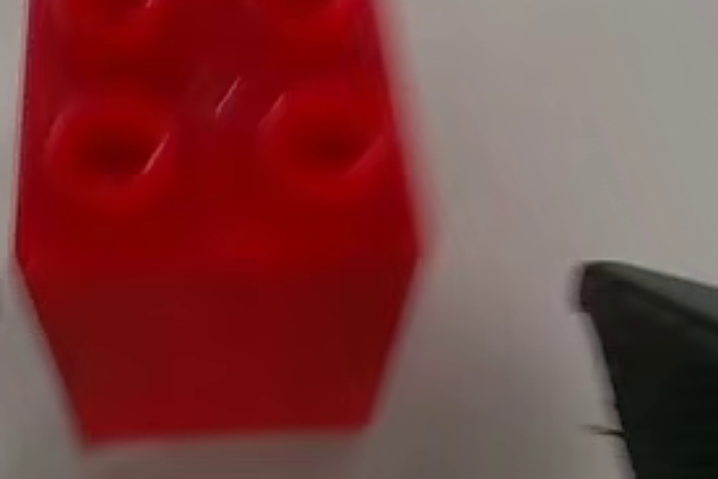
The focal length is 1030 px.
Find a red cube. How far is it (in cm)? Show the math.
Pixel: (217, 204)
Edge pixels: (16, 204), (410, 180)
Size in the image = √((410 - 16)² + (204 - 180)²) = 395 px
Physical size ≈ 3.5 cm
Depth = focal length · physical size / size in the image = 1030 · 3.5 / 395 = 9.1 cm
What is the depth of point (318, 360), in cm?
10.4
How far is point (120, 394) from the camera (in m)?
0.11
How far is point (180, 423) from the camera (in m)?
0.11
